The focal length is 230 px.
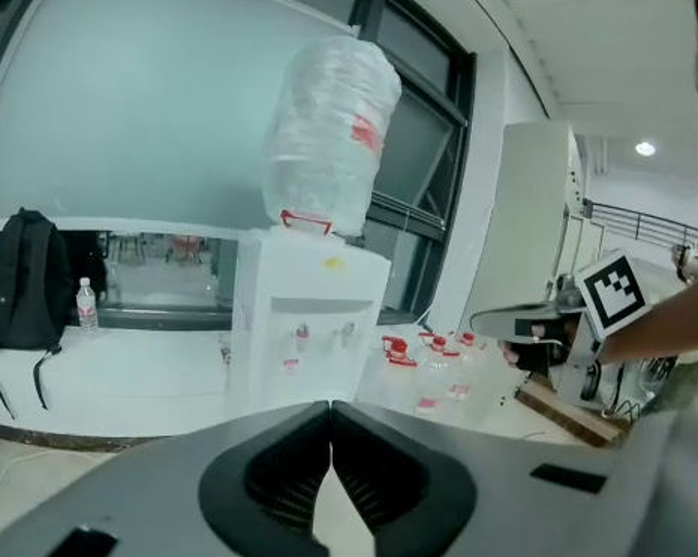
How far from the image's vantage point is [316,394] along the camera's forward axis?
53.5cm

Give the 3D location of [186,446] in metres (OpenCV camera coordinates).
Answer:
(-0.055, 0.058, 0.055)

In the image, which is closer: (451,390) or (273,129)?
(273,129)

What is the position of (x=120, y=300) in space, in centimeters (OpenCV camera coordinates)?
(-98.9, 8.7, 70.4)

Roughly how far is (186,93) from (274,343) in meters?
1.002

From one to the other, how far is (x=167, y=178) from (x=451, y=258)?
1615mm

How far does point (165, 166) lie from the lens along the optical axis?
65.8 cm

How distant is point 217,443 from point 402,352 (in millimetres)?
865

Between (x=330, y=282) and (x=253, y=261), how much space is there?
5.79 inches

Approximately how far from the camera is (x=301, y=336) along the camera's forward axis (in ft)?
1.405

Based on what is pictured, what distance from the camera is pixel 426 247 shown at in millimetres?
1622

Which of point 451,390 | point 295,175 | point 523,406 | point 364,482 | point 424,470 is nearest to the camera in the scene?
point 424,470

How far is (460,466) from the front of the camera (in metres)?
0.053

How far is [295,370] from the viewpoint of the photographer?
0.481 meters

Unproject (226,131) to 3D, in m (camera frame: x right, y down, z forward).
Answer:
(-0.477, -0.605, 0.747)

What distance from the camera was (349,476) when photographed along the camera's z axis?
87mm

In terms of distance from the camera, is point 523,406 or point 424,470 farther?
point 523,406

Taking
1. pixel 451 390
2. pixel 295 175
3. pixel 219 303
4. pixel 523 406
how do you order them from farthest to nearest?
1. pixel 523 406
2. pixel 451 390
3. pixel 219 303
4. pixel 295 175

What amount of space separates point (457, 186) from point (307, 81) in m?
1.367

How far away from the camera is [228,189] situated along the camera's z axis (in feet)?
2.691

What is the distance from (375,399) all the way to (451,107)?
5.707 feet

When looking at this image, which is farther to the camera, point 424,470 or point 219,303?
point 219,303

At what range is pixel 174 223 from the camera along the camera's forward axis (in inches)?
28.80
